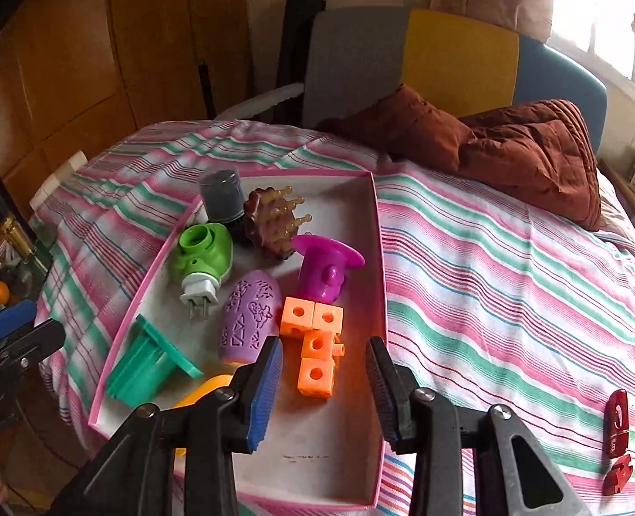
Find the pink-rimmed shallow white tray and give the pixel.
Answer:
(375, 255)

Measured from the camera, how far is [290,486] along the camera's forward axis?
0.113 metres

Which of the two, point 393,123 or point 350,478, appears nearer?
point 350,478

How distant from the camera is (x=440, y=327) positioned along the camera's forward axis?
190 mm

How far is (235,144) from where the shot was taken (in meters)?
0.440

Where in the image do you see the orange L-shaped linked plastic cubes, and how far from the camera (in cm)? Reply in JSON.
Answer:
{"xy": [314, 342], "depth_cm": 16.1}

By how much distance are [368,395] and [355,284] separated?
8.8cm

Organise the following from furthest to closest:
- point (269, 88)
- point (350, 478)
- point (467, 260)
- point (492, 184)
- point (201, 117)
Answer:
1. point (269, 88)
2. point (201, 117)
3. point (492, 184)
4. point (467, 260)
5. point (350, 478)

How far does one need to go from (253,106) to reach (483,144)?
2.245 ft

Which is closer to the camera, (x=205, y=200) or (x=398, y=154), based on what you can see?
(x=205, y=200)

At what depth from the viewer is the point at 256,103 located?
0.738m

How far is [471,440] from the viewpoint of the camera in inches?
2.28

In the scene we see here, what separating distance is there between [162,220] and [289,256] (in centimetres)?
19.3

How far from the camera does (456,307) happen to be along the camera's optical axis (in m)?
0.199

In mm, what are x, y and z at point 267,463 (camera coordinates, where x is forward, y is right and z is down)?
(123, -31, 122)

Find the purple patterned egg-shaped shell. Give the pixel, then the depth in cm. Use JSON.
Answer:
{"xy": [249, 316], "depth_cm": 16.6}

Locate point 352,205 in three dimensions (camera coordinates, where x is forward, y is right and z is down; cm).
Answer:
(28.4, 3.8, -5.7)

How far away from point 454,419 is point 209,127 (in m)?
0.634

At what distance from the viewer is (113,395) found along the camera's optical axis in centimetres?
11.8

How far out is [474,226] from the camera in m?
0.264
